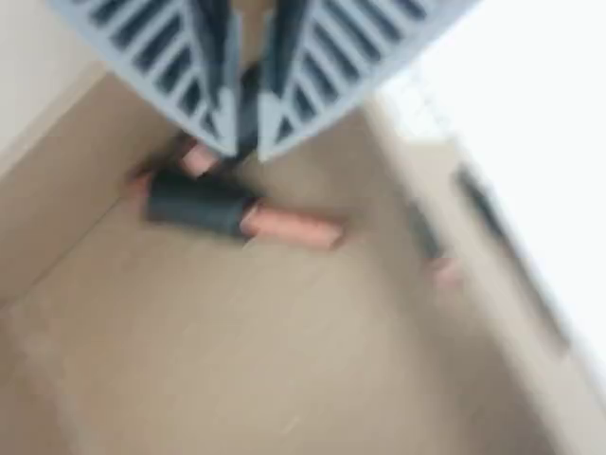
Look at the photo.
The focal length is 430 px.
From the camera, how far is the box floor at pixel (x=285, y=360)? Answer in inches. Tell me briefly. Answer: The box floor at pixel (x=285, y=360) lies at roughly 7.2 inches from the camera.
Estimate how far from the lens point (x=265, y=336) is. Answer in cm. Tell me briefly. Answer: Along the camera's viewing axis, point (x=265, y=336) is 18.6 centimeters out.
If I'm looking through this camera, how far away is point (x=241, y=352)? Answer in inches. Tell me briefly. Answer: Point (x=241, y=352) appears at a camera distance of 7.3 inches.
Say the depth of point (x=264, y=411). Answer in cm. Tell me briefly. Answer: From the viewpoint of this photo, point (x=264, y=411) is 18.2 centimeters away.
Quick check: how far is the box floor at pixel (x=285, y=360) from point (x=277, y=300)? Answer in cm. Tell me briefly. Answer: The 3D distance between the box floor at pixel (x=285, y=360) and point (x=277, y=300) comes to 2.5 centimeters.
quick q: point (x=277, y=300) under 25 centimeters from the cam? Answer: Yes.
